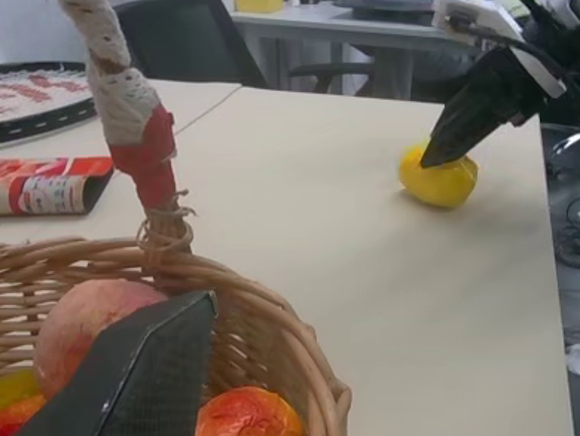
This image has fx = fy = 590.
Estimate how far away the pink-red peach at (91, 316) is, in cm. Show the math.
Physical size ≈ 4.0 cm
Edges: (35, 366), (132, 281)
Apparent size = √((132 − 35)² + (366 − 281)²) = 129 px
Depth = focal length × physical size ÷ apparent size = 590 × 4.0 ÷ 129 = 18.3 cm
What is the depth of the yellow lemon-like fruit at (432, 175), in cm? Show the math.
Physical size ≈ 5.9 cm
Edges: (401, 166), (473, 188)
Apparent size = √((473 − 401)² + (188 − 166)²) = 75 px
Depth = focal length × physical size ÷ apparent size = 590 × 5.9 ÷ 75 = 46.4 cm
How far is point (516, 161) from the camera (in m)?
0.548
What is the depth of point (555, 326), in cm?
33.7
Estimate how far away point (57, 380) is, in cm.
18.4
